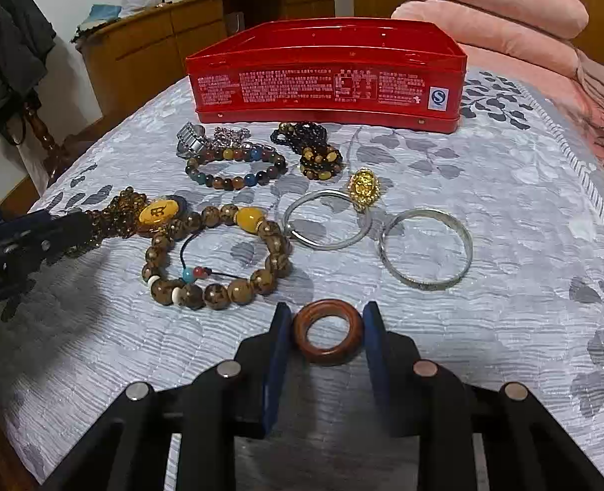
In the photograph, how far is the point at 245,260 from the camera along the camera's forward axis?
154 mm

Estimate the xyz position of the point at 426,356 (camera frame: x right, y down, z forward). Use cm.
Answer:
(4.9, 4.4, 10.9)

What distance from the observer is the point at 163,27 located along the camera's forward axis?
1189mm

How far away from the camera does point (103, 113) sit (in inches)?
58.64

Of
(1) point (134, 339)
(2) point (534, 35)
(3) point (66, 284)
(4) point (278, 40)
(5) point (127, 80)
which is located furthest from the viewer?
(5) point (127, 80)

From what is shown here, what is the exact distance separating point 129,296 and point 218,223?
66mm

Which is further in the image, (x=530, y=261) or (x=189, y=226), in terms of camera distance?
(x=189, y=226)

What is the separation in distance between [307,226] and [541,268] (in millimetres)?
132

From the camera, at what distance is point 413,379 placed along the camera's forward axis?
0.073 m

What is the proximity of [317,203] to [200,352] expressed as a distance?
4.13 inches

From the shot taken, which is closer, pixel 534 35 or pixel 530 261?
pixel 530 261

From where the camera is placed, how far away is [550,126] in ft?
0.749

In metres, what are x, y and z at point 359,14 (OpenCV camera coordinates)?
(0.681, -2.973, 3.084)

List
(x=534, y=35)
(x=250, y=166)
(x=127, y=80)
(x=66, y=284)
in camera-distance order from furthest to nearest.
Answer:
(x=127, y=80) → (x=534, y=35) → (x=250, y=166) → (x=66, y=284)

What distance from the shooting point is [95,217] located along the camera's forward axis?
178 mm

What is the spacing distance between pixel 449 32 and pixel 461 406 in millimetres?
1007

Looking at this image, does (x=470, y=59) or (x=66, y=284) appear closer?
(x=66, y=284)

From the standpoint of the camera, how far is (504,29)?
1.888 feet

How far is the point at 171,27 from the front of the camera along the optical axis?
48.38 inches

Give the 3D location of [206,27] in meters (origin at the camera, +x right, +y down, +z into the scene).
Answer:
(-0.588, -1.261, 1.398)

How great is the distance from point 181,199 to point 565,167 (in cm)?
30.3

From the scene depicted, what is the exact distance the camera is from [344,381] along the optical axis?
0.107 m

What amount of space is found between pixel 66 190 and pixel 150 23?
4.914 feet
